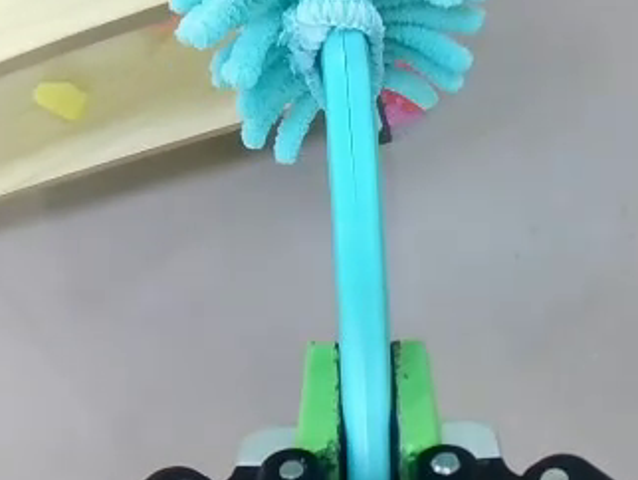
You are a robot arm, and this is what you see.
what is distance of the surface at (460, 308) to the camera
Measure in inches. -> The depth is 22.4in.
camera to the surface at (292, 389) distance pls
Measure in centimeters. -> That's 58.4cm.
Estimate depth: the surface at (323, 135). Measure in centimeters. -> The camera is 58.9cm from the surface at (323, 135).
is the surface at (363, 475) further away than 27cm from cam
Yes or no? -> no
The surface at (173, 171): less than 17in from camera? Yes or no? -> no
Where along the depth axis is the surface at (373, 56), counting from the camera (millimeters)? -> I'd estimate 129mm.
